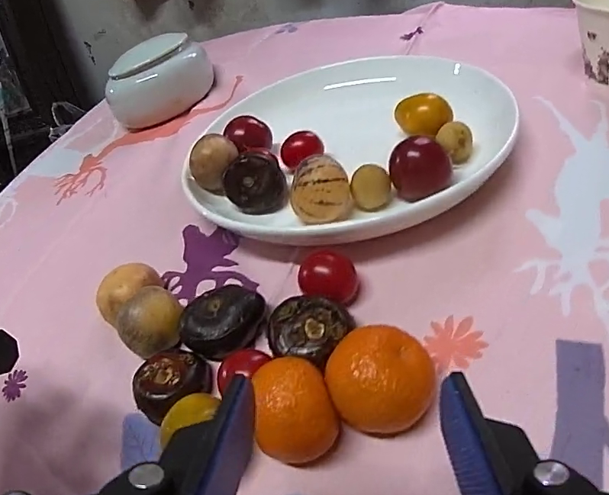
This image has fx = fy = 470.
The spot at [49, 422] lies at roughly 25.1cm from the camera.
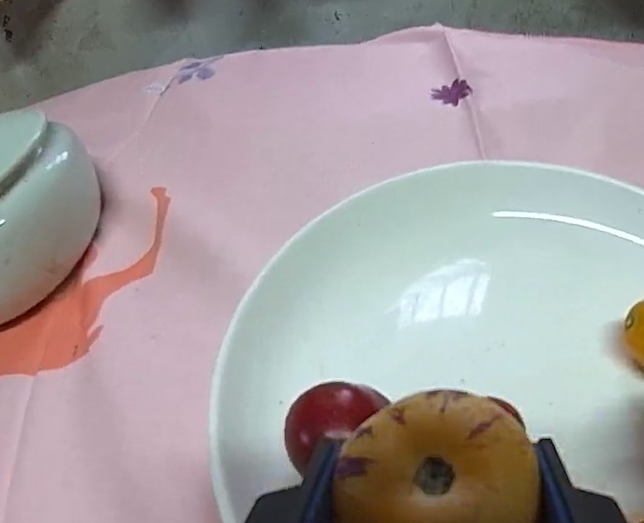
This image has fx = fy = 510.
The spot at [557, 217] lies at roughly 24.1cm from the camera.
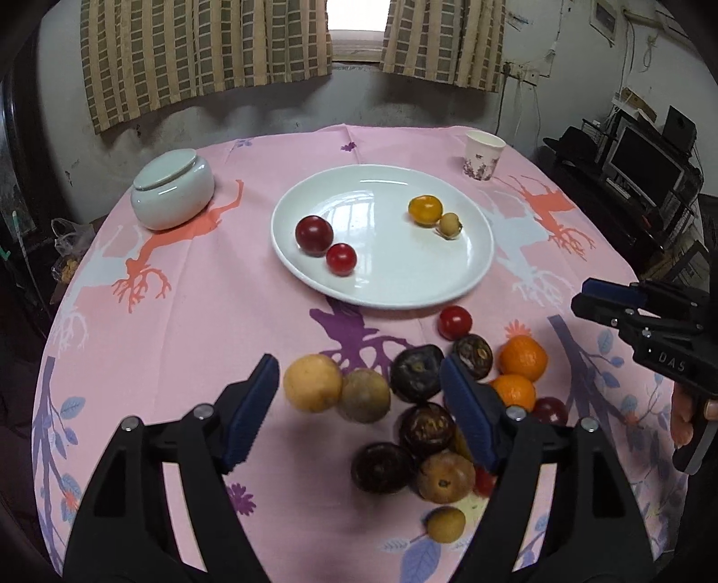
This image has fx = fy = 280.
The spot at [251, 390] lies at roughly 8.7cm from the camera.
